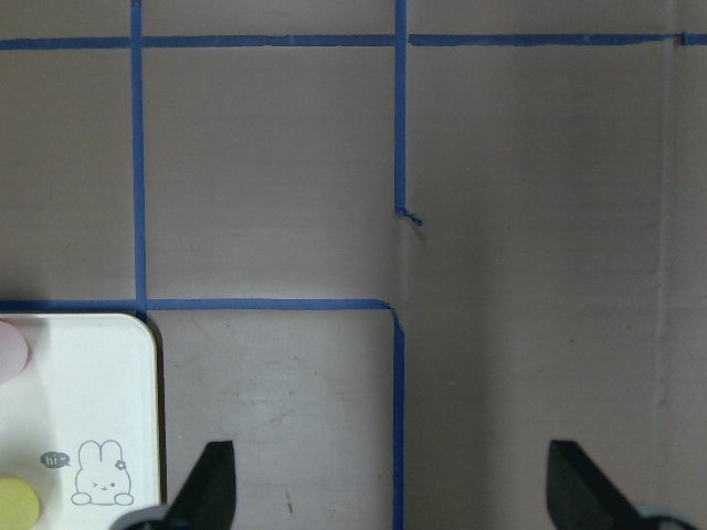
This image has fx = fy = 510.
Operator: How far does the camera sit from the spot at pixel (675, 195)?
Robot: 465mm
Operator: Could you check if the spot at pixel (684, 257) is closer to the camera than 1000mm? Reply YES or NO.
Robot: YES
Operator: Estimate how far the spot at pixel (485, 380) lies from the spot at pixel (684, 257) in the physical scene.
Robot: 214mm
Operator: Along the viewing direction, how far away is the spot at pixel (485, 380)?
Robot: 475mm
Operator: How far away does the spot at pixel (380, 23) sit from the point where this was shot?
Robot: 460mm
